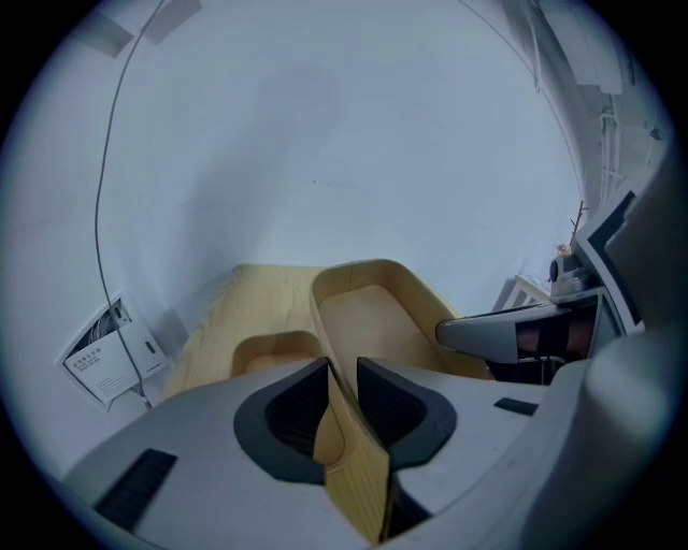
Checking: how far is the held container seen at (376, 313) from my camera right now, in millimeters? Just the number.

169

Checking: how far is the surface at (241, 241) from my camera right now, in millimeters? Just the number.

398

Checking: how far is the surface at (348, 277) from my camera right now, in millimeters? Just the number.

174

